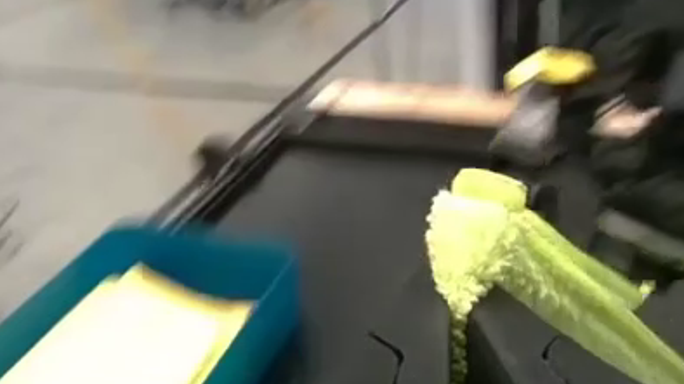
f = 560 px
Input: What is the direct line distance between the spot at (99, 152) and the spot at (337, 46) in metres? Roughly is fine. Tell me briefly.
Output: Roughly 1.6 m.
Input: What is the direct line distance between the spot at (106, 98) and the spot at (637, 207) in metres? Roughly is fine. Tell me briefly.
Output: Roughly 3.6 m.
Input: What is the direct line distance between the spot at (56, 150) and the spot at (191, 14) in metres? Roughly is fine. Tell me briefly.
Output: Roughly 2.2 m.
